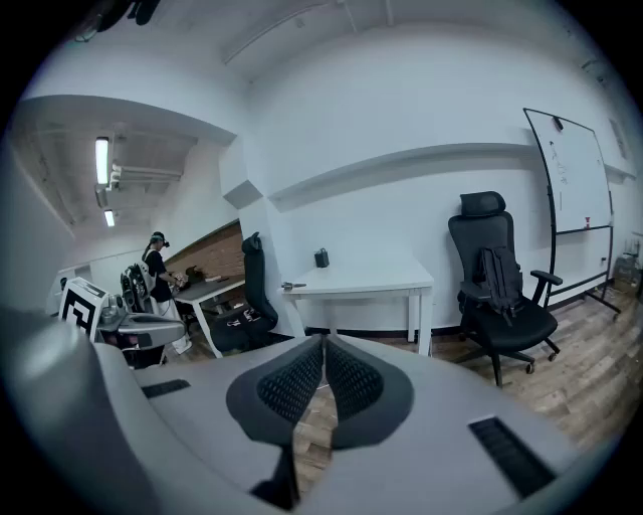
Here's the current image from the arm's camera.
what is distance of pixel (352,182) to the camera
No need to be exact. 1.3 metres.
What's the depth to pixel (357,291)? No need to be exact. 0.8 metres.
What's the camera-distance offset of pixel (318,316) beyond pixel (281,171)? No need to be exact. 0.4 metres.
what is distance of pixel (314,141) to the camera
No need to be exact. 1.2 metres.
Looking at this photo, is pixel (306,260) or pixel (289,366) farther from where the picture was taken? Pixel (306,260).
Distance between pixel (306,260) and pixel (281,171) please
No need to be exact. 1.0 metres.
